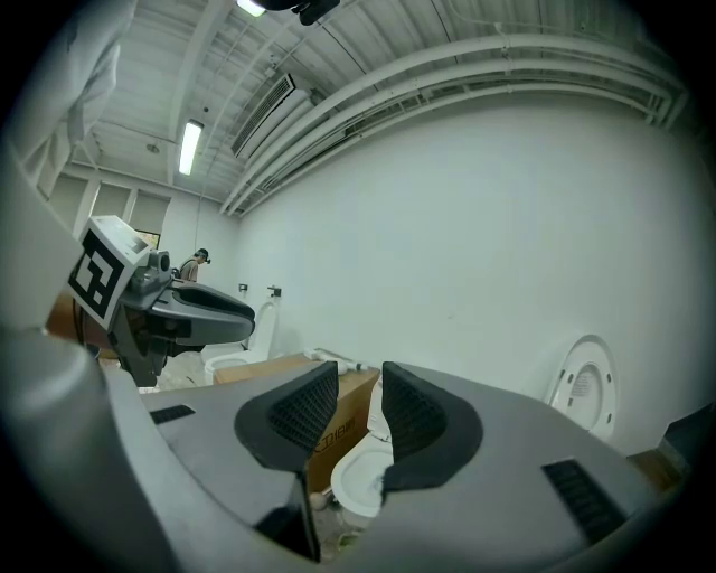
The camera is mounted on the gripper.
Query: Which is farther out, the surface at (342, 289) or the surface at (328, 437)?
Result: surface at (342, 289)
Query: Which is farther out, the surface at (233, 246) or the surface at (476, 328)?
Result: surface at (233, 246)
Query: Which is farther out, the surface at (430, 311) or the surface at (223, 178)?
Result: surface at (223, 178)
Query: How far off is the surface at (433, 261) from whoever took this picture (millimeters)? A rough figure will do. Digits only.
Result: 939
